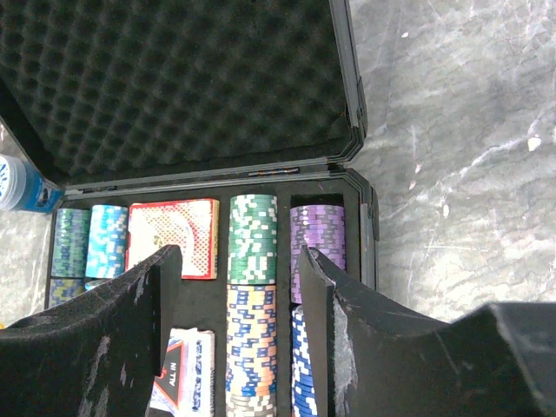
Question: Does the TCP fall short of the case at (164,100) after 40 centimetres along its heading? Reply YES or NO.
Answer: NO

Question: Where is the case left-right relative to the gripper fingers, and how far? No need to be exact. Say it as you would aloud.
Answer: seven centimetres to the left

